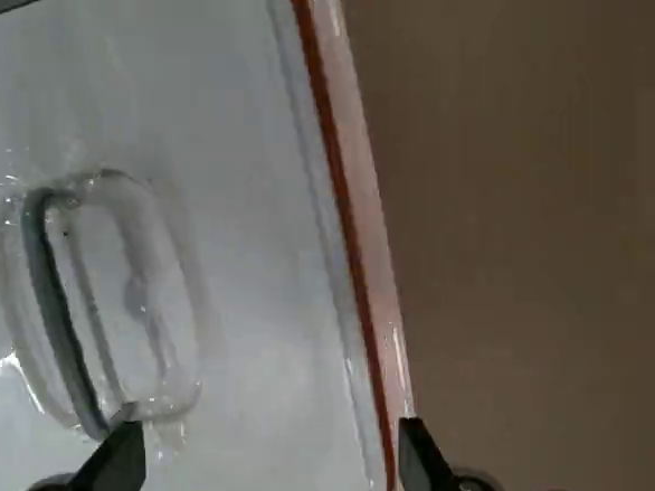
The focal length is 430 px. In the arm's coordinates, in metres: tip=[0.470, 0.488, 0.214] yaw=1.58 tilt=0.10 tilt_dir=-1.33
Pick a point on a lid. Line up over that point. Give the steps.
Lid: at (183, 95)
Spot straight below the gripper: (290, 374)
Offset right in the image: about -0.044 m
Offset up in the image: about 0.125 m
Image right, in the arm's axes = (cos(yaw), sin(yaw)) = (cos(1.58), sin(1.58)) = (-0.009, 1.000)
Image up, in the arm's axes = (-sin(yaw), cos(yaw)) = (-1.000, -0.009)
Move = offset right * image right + offset up * image up = -0.044 * (-0.009, 1.000) + 0.125 * (-1.000, -0.009) = (-0.125, -0.045) m
Goal = tip + move = (0.470, 0.488) + (-0.125, -0.045) = (0.345, 0.443) m
Length of the move = sqrt((-0.125)^2 + (-0.045)^2) = 0.133 m
Already lined up (within 0.02 m)? 0.133 >= 0.02, so no
